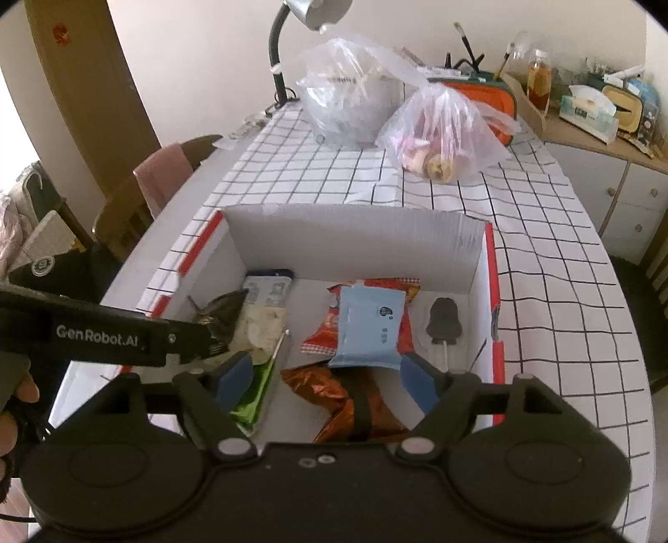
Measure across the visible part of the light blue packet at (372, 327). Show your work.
Physical span ≈ 5.1 cm
Edges: (338, 325), (398, 329)
Span in pixels = √((398 - 338)² + (329 - 325)²) = 60 px
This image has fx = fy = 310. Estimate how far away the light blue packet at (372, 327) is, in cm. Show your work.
Distance from the camera = focal length × physical span / span in pixels = 310 × 5.1 / 60 = 26.4 cm
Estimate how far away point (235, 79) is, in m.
0.81
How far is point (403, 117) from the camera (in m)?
0.44
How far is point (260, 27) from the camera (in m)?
0.66
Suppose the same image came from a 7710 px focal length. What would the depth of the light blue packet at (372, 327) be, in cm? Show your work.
Distance from the camera = focal length × physical span / span in pixels = 7710 × 5.1 / 60 = 655.4 cm
